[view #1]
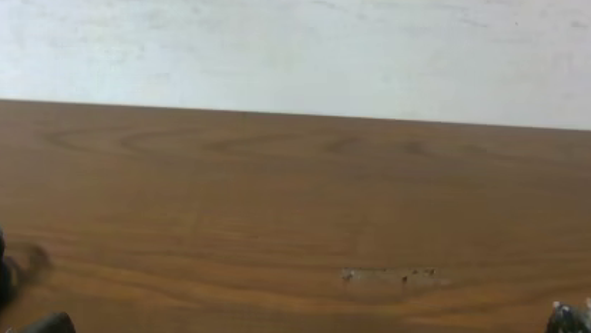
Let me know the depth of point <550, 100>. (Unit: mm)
581 mm

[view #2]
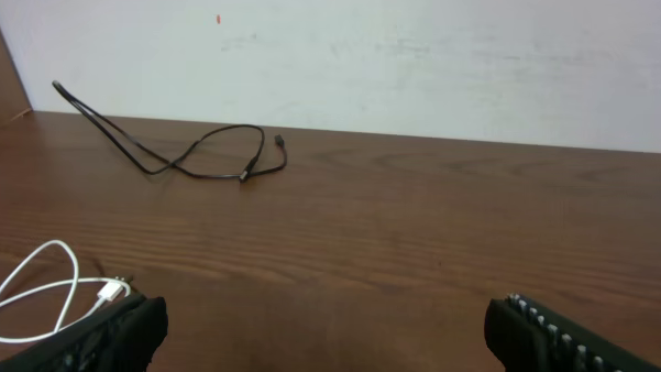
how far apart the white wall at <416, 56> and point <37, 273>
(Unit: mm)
531 mm

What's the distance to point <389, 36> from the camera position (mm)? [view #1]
562 mm

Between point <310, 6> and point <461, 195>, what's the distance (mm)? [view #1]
280 mm

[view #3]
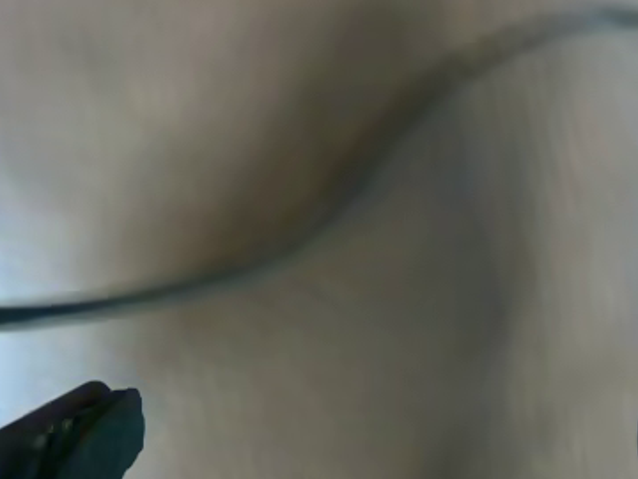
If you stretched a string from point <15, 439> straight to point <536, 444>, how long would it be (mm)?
232 mm

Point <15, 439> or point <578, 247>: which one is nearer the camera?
Point <15, 439>

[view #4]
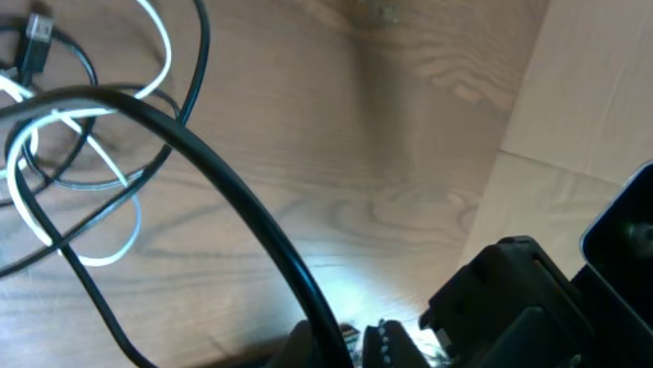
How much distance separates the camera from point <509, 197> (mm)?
833 mm

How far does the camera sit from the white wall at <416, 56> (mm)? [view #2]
546 mm

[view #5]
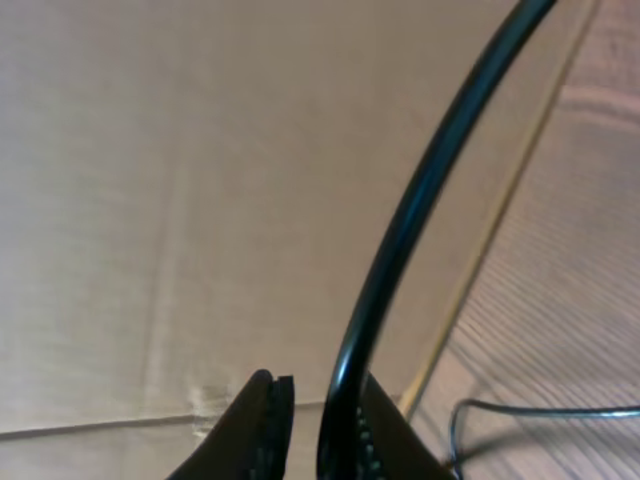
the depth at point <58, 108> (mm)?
188 mm

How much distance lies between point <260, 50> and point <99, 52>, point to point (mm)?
72 mm

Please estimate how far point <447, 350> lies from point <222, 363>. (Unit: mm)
180 mm

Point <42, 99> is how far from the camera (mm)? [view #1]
636 mm

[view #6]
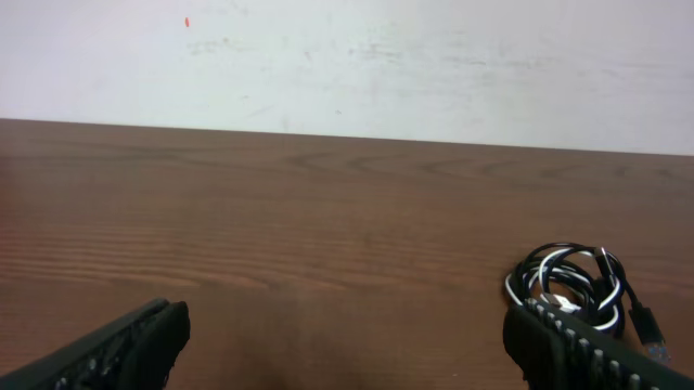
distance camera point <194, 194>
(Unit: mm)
428 mm

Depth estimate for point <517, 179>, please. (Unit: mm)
531 mm

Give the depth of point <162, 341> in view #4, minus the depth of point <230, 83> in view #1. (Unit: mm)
-206 mm

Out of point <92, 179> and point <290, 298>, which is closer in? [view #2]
Point <290, 298>

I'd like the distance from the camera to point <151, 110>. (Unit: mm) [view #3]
183 mm

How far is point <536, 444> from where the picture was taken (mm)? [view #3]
254 mm

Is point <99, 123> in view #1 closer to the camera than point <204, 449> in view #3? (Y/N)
N

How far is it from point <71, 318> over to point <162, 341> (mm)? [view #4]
92 mm

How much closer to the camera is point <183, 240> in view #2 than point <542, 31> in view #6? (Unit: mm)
184 mm

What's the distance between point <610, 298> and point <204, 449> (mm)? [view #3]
198 mm

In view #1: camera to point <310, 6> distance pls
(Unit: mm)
555 mm

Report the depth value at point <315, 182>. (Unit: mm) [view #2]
468 mm

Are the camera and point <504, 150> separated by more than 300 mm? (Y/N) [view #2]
Y

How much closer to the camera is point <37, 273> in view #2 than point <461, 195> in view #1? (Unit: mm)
140 mm

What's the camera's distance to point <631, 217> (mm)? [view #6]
463 mm

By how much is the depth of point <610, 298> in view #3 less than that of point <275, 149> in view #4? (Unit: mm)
153 mm

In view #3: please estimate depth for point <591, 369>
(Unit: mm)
266 mm

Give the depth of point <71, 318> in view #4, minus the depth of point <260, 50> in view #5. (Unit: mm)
121 mm

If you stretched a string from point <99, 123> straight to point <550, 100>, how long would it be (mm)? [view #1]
564 mm

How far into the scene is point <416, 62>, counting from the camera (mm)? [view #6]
553 mm

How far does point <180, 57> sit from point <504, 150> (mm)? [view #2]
539 mm

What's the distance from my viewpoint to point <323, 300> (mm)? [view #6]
306 mm

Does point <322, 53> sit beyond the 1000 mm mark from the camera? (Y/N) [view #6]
N

